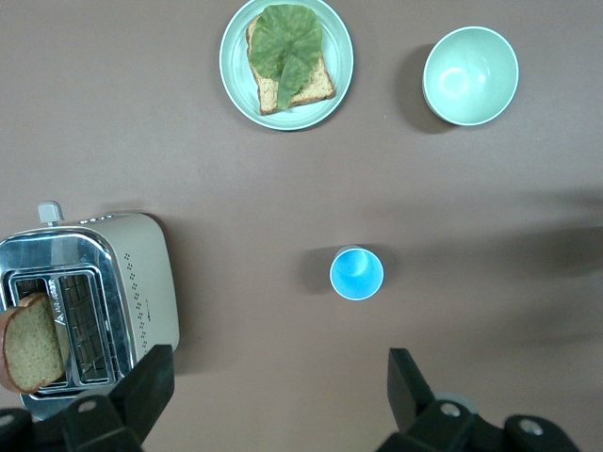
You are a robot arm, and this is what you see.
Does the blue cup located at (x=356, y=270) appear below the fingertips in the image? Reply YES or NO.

NO

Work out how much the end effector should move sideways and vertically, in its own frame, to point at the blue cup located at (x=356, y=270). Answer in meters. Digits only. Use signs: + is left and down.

-0.095, 0.043

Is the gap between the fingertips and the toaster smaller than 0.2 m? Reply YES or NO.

NO

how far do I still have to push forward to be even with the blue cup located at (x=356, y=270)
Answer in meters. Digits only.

0.436

